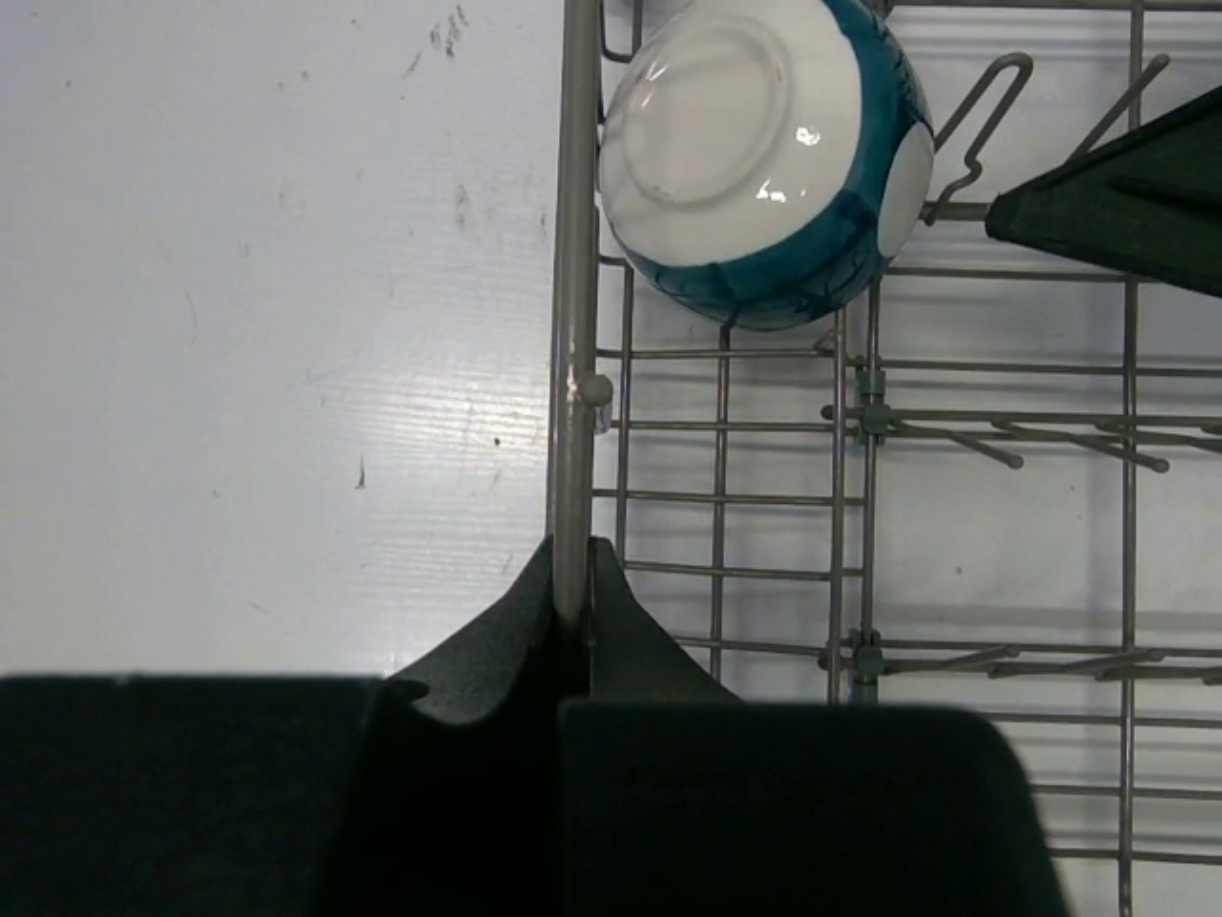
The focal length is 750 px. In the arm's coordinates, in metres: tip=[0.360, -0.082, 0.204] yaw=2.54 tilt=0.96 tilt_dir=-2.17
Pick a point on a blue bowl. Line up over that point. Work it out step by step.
Blue bowl: pixel (766, 167)
Where the gripper would land: (598, 533)
Error right in the image ≈ 0.051 m
Error up in the image ≈ 0.111 m
Image right, in the arm's axes = (cos(yaw), sin(yaw)) = (cos(2.54), sin(2.54)) = (-0.824, 0.566)
Image up, in the arm's axes = (-sin(yaw), cos(yaw)) = (-0.566, -0.824)
Move = error right × image right + error up × image up = 0.051 × (-0.824, 0.566) + 0.111 × (-0.566, -0.824) = (-0.105, -0.063) m
New position = tip + move = (0.360, -0.082) + (-0.105, -0.063) = (0.255, -0.145) m
Distance to move = √((-0.105)² + (-0.063)²) = 0.122 m
Lined up to begin with (within 0.02 m)? 0.122 ≥ 0.02, so no
